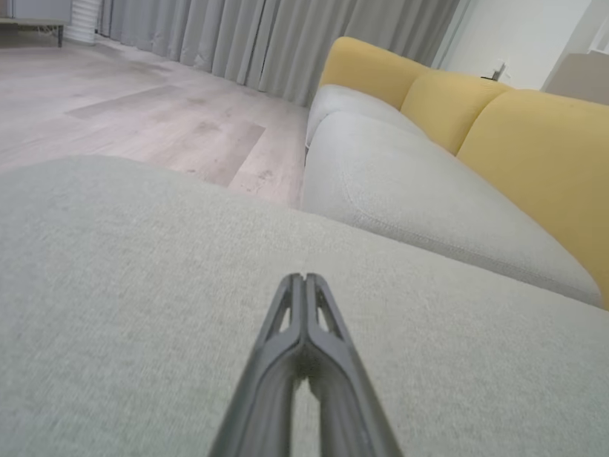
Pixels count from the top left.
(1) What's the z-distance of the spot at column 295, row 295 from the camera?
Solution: 93 millimeters
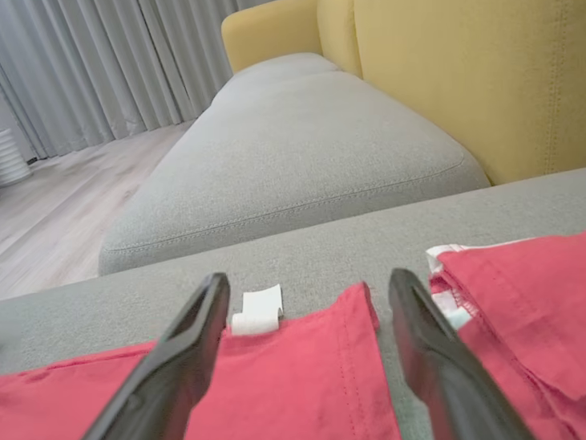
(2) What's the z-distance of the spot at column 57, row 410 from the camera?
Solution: 197 millimeters
